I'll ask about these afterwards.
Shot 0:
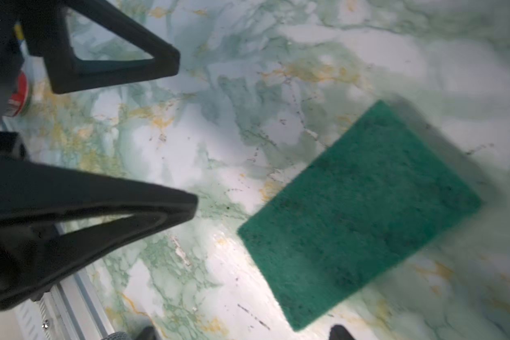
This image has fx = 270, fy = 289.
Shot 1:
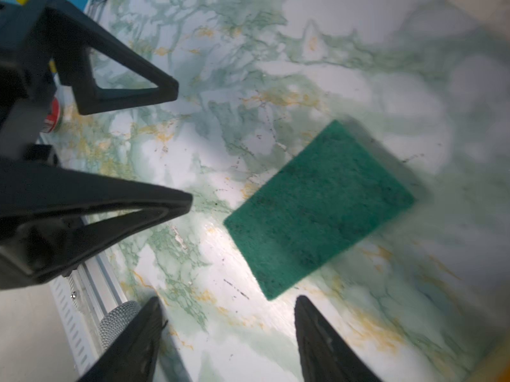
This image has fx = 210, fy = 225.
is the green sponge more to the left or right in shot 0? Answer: right
